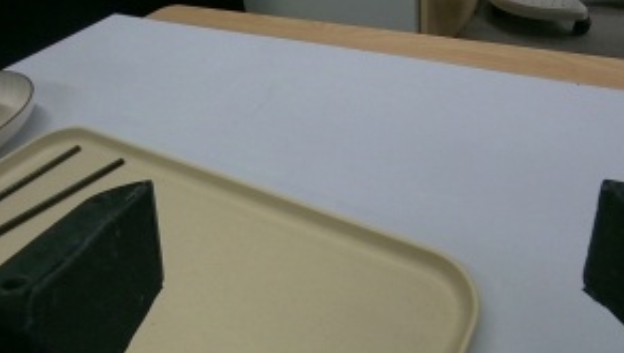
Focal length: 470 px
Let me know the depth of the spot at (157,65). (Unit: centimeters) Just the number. 51.0
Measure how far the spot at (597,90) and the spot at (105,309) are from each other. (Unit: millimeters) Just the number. 396
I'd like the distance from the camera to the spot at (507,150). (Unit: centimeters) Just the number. 31.8
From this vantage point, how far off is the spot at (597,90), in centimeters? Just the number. 35.9
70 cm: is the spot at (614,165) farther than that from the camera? no
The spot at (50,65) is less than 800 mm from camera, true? yes
